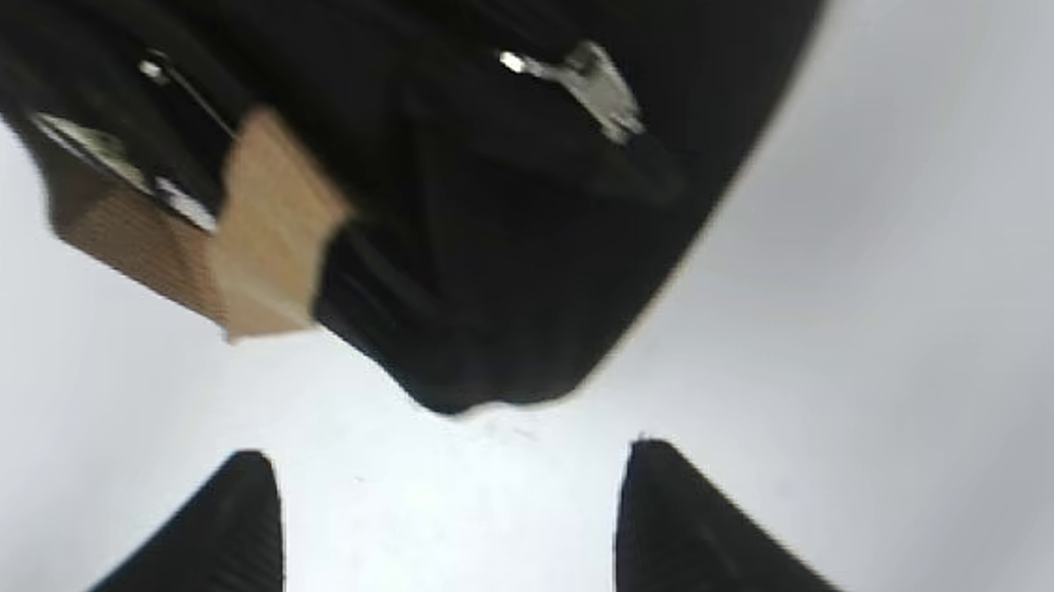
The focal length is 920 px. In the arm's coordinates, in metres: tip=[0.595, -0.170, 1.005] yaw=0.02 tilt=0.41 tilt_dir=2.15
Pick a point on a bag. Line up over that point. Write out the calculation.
Bag: at (532, 96)
Going straight down, the gripper lands at: (574, 348)
Gap right in the image ≈ -0.011 m
Gap up in the image ≈ 0.086 m
Image right, in the arm's axes = (cos(yaw), sin(yaw)) = (cos(0.02), sin(0.02)) = (1.000, 0.020)
Image up, in the arm's axes = (-sin(yaw), cos(yaw)) = (-0.020, 1.000)
Move = gap right × image right + gap up × image up = -0.011 × (1.000, 0.020) + 0.086 × (-0.020, 1.000) = (-0.013, 0.086) m
New position = tip + move = (0.595, -0.170) + (-0.013, 0.086) = (0.582, -0.084) m
Length of the move = √((-0.013)² + 0.086²) = 0.087 m
Lined up before the move (within 0.02 m)? 0.087 ≥ 0.02, so no
